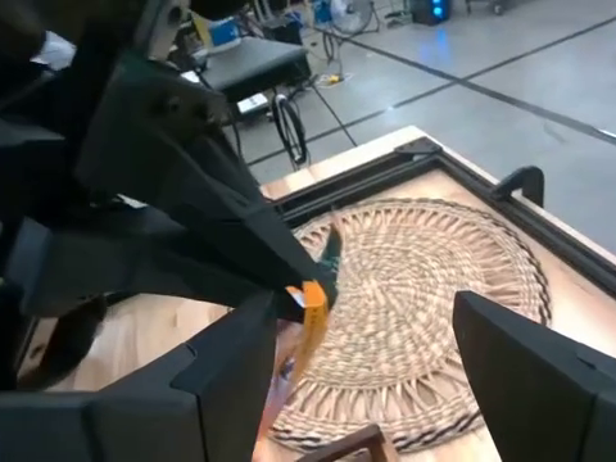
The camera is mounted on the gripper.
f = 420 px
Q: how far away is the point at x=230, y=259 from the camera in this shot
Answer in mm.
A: ~121 mm
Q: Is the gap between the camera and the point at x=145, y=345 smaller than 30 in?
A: yes
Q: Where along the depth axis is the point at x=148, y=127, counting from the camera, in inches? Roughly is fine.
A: ~4 in
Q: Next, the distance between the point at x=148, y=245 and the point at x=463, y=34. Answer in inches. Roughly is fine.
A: ~175 in
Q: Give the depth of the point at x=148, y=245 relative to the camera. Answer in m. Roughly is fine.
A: ~0.12 m
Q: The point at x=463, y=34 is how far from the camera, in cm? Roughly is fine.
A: ~386 cm
